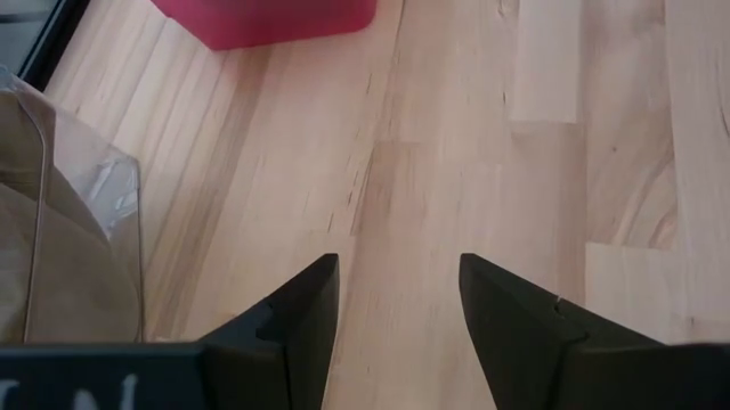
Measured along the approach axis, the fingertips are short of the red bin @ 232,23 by 259 millimeters.
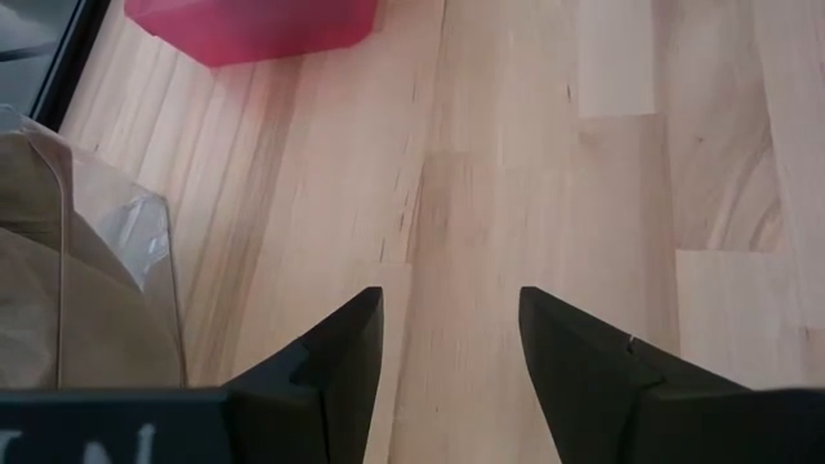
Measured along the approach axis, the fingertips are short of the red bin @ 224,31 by 260 millimeters.
